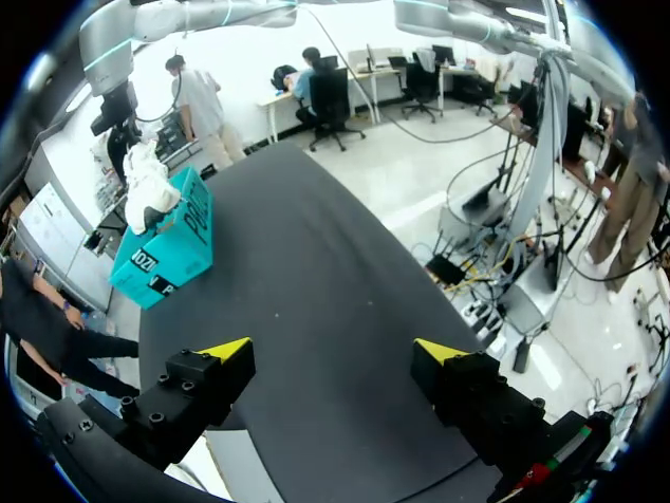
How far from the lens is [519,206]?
66.5cm

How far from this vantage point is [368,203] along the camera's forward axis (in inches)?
67.05

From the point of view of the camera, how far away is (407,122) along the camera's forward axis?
8.681 feet

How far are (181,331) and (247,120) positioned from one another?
310.3 cm

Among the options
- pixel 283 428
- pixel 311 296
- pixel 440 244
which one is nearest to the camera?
pixel 283 428

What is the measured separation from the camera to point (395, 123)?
2.585 m

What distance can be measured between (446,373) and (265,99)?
3109 mm

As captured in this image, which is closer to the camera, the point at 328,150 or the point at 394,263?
the point at 394,263

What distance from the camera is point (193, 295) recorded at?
45.3 cm

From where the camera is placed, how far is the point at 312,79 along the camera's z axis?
1.662 metres

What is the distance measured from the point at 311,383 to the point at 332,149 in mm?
2564

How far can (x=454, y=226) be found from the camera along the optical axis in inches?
39.01

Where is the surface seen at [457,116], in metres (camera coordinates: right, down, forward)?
(1.907, -2.126, 2.645)

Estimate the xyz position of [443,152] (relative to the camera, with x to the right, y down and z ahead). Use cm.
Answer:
(114.9, -105.7, 200.9)

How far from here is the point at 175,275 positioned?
0.452 meters

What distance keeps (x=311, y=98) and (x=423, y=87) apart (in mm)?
1557

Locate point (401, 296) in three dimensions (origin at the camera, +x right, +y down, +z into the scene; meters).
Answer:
(0.109, 0.074, 0.353)

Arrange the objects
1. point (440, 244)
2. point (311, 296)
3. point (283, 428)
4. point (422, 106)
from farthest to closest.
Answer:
1. point (422, 106)
2. point (440, 244)
3. point (311, 296)
4. point (283, 428)

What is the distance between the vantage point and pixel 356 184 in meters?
1.889

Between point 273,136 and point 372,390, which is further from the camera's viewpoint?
point 273,136

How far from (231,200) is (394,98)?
3.731 meters

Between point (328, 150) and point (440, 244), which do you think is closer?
point (440, 244)

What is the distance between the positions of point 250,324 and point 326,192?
1.232ft
